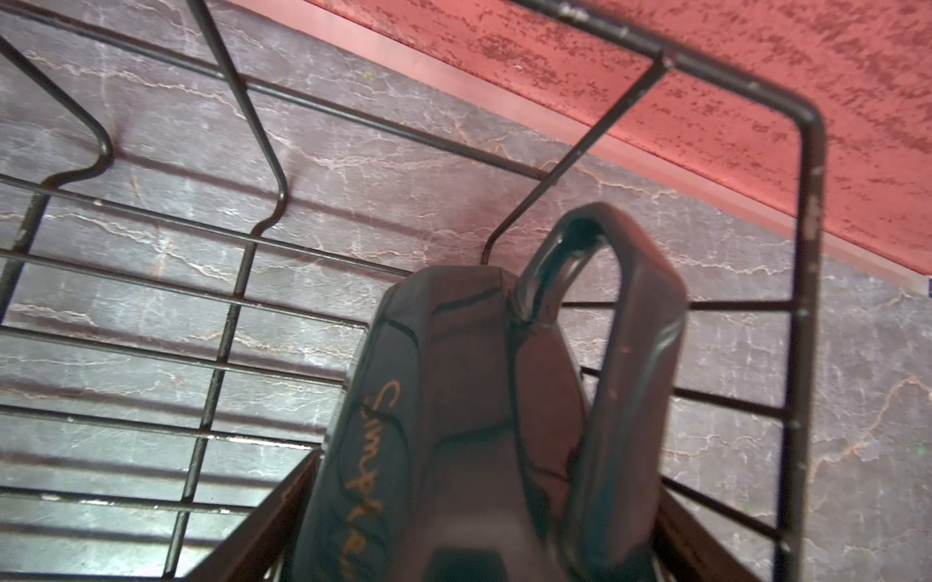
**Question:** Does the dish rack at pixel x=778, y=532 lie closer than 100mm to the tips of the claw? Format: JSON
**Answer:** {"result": true}

